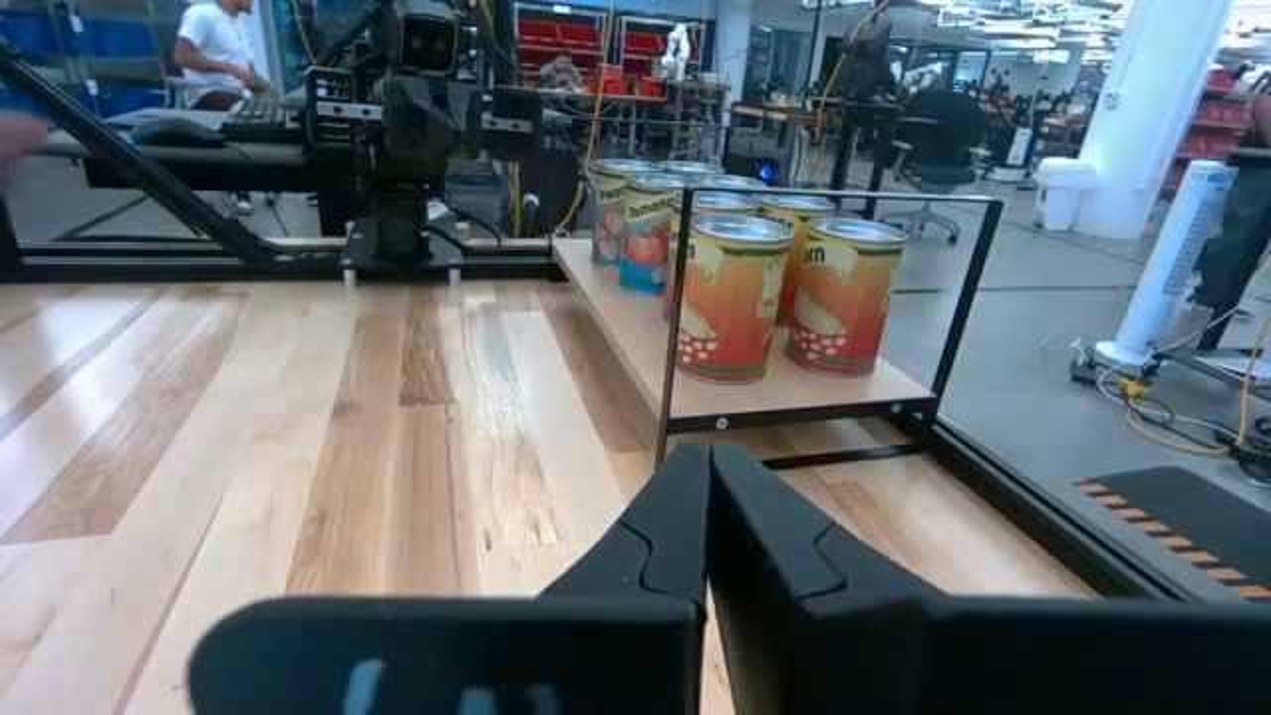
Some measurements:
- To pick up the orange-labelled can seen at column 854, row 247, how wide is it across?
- 6.2 cm
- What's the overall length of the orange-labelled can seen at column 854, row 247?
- 10.7 cm
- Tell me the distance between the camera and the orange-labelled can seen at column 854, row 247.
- 42.2 cm
